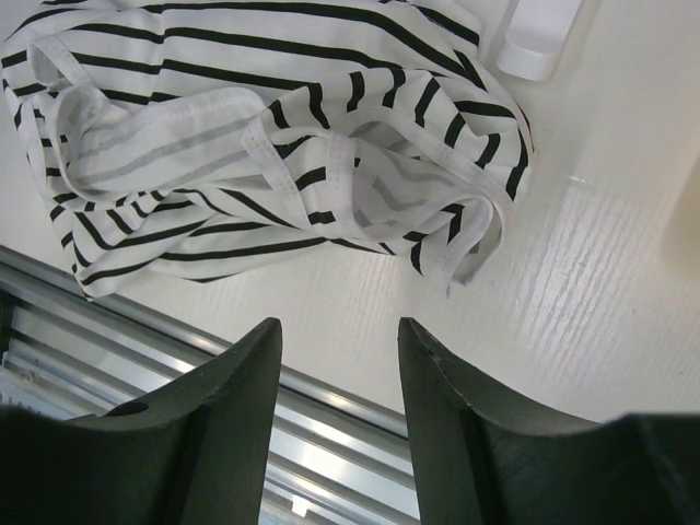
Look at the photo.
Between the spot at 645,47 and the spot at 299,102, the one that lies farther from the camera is the spot at 645,47.
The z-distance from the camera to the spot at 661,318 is 238mm.
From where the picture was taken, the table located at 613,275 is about 241mm away.
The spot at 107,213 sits 280mm from the camera.
